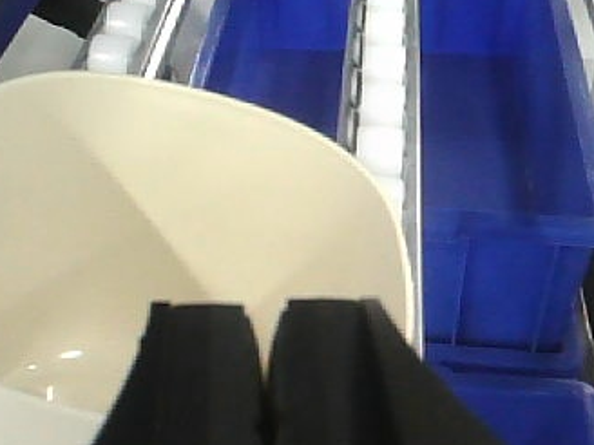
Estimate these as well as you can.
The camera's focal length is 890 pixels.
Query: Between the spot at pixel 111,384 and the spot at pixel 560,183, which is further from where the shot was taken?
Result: The spot at pixel 560,183.
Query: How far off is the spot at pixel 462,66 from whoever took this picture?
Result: 41.0 inches.
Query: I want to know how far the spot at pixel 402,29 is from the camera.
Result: 19.3 inches.
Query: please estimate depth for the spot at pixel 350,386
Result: 4.0 inches.
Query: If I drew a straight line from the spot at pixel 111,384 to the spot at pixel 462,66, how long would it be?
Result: 31.1 inches.
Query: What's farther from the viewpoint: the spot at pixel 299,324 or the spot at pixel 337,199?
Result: The spot at pixel 337,199.
